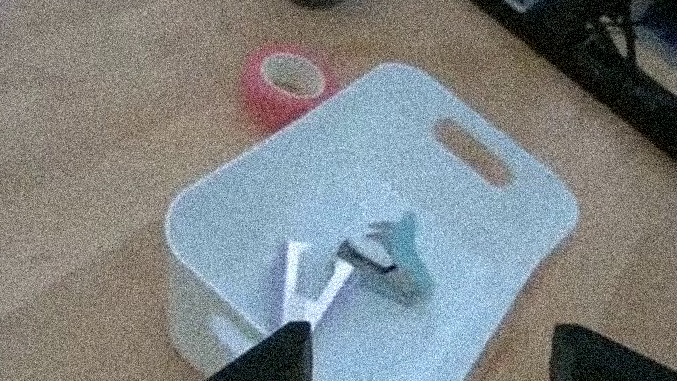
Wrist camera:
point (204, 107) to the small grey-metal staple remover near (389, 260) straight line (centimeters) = 16
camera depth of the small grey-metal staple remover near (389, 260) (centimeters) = 33
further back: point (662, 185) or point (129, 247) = point (662, 185)
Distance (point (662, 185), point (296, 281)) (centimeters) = 39
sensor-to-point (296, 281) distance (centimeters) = 30
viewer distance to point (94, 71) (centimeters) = 38
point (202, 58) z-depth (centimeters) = 42
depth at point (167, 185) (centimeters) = 34
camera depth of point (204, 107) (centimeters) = 39
